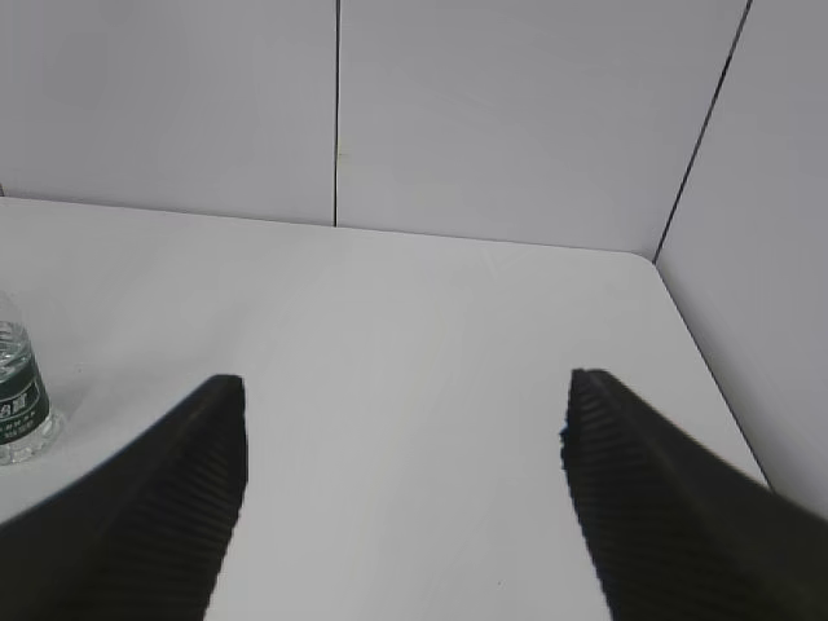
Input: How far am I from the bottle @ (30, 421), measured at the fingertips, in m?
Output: Close to 0.410 m.
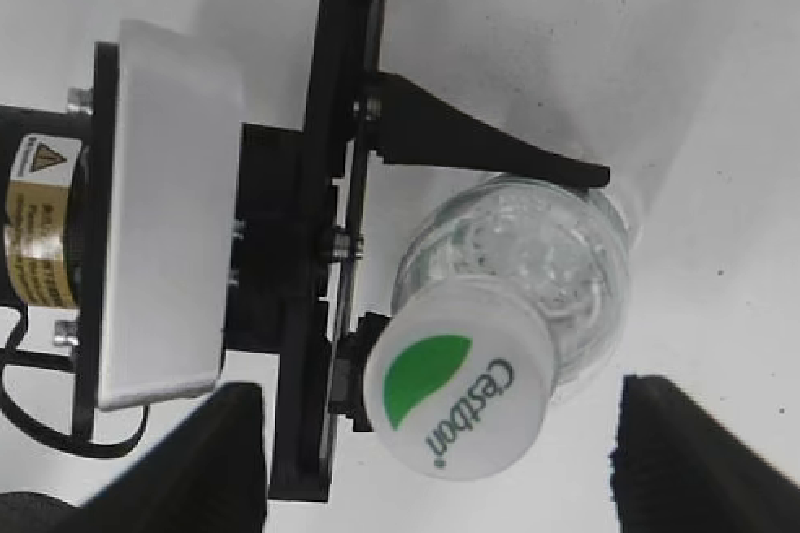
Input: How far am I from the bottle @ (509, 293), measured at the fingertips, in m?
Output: Close to 0.031 m.
